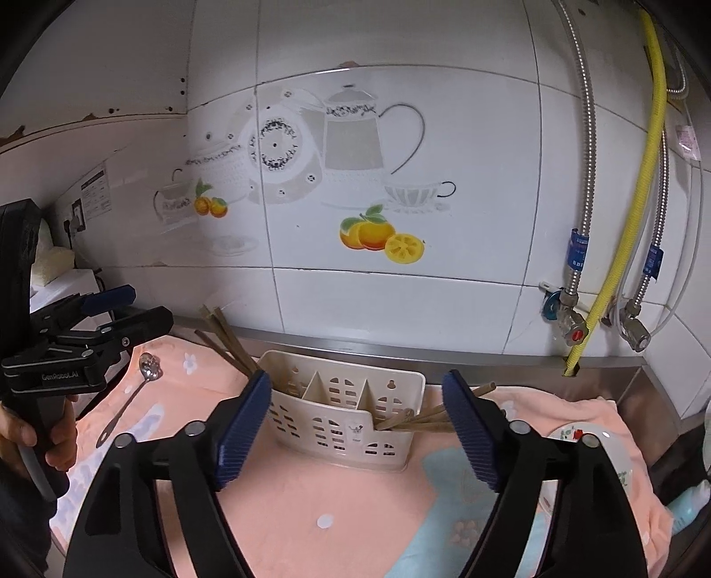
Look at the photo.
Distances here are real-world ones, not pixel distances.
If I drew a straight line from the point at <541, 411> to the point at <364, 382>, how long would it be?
Approx. 28.1 cm
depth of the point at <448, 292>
Approx. 32.4 cm
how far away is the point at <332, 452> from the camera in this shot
Approx. 31.4 cm
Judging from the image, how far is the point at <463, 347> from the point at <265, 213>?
Approx. 32.1 cm
